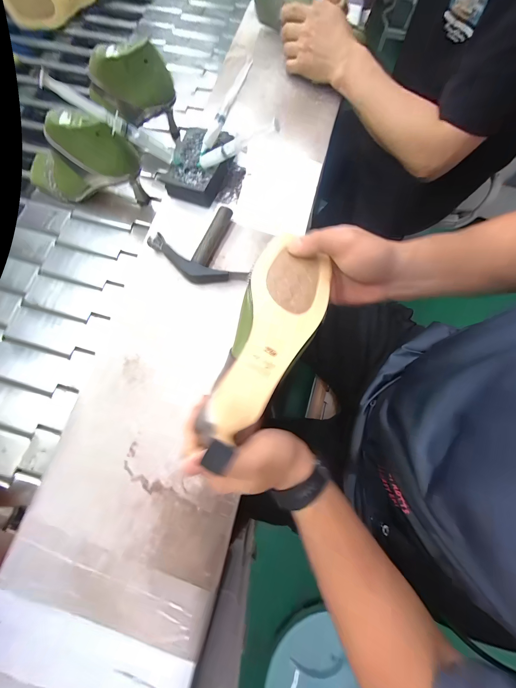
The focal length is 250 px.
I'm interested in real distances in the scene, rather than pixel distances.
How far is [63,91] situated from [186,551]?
0.578m

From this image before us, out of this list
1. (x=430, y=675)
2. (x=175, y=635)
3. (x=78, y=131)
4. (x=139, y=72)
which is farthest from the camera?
(x=139, y=72)

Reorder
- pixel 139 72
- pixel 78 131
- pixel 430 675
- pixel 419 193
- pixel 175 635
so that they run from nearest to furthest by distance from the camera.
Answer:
pixel 430 675
pixel 175 635
pixel 78 131
pixel 139 72
pixel 419 193

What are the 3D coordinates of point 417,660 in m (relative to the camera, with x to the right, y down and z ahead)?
(0.135, 0.267, 0.210)

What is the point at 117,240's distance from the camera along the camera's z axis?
47.2cm

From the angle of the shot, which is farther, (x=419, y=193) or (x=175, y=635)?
(x=419, y=193)

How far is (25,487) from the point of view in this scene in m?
0.373

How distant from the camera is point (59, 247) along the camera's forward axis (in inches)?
18.31

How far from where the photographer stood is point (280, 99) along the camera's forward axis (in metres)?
0.495

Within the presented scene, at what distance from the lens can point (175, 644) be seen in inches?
10.66

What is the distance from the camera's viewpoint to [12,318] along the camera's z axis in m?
0.427

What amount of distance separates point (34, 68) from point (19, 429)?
2.920 feet

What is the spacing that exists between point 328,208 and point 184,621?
33.06 inches

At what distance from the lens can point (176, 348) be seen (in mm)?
363

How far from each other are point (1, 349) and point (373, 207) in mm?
857

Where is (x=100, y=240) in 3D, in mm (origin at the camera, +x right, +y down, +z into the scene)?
(-300, -197, 474)

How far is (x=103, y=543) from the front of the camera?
0.963 feet

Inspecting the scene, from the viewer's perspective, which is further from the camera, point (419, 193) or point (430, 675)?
point (419, 193)

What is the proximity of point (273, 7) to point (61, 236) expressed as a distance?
61.5 cm

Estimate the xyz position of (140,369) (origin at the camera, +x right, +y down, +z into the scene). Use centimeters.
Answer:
(-16.5, 3.6, 34.9)

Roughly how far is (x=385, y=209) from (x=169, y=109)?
21.49 inches

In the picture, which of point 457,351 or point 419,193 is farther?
point 419,193

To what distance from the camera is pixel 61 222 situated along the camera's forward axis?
18.89 inches
